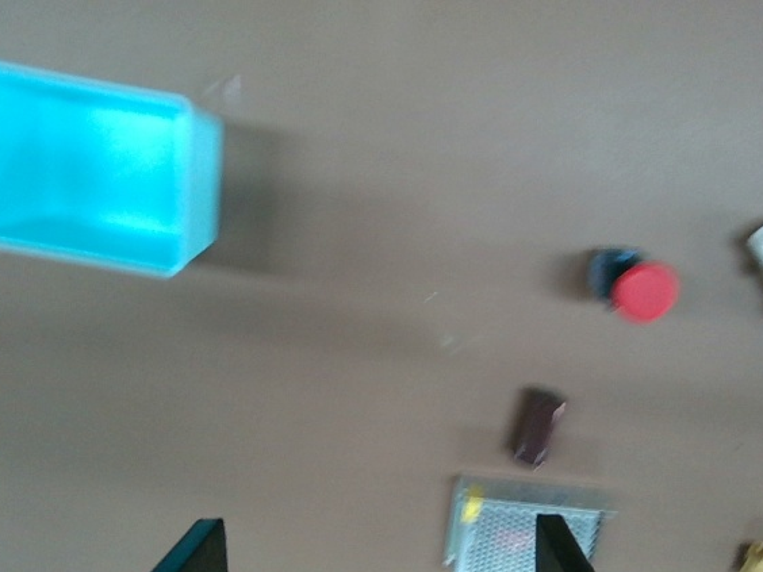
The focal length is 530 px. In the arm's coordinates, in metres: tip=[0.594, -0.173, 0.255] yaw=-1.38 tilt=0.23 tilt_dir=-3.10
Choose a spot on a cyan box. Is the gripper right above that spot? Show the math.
Cyan box: pixel (89, 169)
Where the gripper would land: (414, 301)
Gap right in the picture ≈ -0.244 m
Gap up in the picture ≈ 0.108 m
Picture right, in the arm's axes = (cos(yaw), sin(yaw)) = (cos(-1.38), sin(-1.38)) = (0.190, -0.982)
Picture up, in the arm's axes = (-sin(yaw), cos(yaw)) = (0.982, 0.190)
Move = gap right × picture right + gap up × picture up = -0.244 × (0.190, -0.982) + 0.108 × (0.982, 0.190) = (0.060, 0.260) m
Target = tip + move = (0.594, -0.173) + (0.060, 0.260) = (0.654, 0.087) m
Distance to move = √(0.060² + 0.260²) = 0.267 m
Lined up (within 0.02 m)? 0.267 ≥ 0.02, so no
